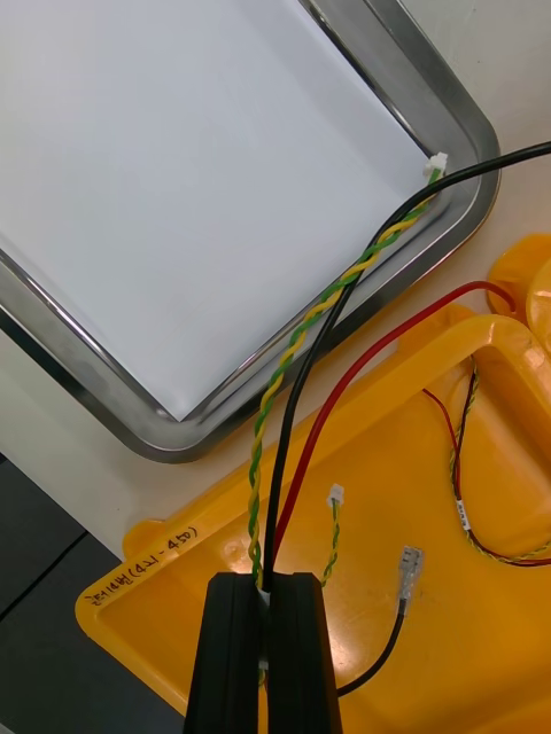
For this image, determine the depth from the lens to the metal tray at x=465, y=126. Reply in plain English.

0.206 m or so.

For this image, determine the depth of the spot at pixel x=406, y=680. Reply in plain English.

0.357 m or so.

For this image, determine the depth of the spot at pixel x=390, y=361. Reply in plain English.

0.230 m or so.

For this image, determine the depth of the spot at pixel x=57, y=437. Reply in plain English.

0.316 m or so.

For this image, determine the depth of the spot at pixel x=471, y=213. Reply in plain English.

0.218 m or so.

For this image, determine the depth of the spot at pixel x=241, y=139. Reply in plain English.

0.242 m or so.

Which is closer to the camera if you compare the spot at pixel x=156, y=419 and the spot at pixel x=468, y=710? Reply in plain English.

Going with the spot at pixel x=156, y=419.

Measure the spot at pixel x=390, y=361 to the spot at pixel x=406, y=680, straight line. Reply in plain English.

Just about 0.287 m.

